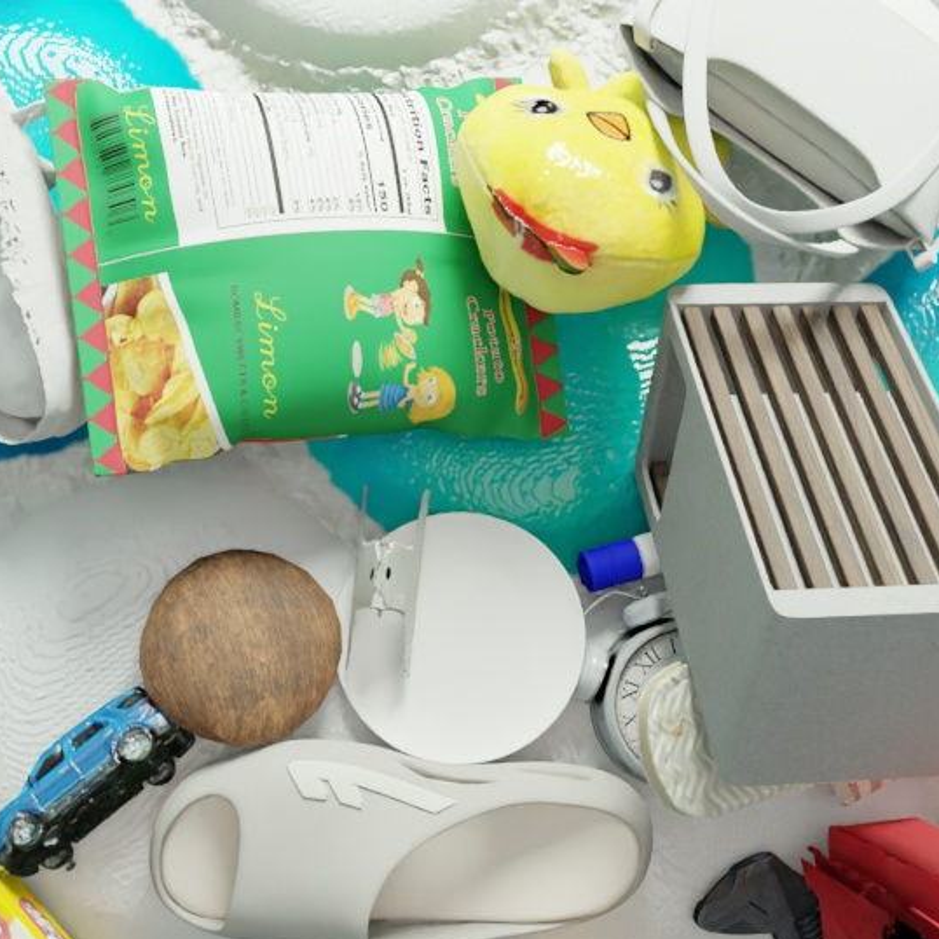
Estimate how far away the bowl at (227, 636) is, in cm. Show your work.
Opposite edges: (138, 648), (341, 648)
Real size ≈ 10.4 cm
Size in pixels = 341 - 138 = 203 px
Focal length ≈ 1600 px
Depth = focal length · real size / size in pixels = 1600 · 10.4 / 203 = 82.0 cm
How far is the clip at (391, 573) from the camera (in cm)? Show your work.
Opposite edges: (423, 493), (402, 678)
Real size ≈ 9.8 cm
Size in pixels = √((423 - 402)² + (678 - 493)²) = 186 px
Depth = focal length · real size / size in pixels = 1600 · 9.8 / 186 = 84.3 cm
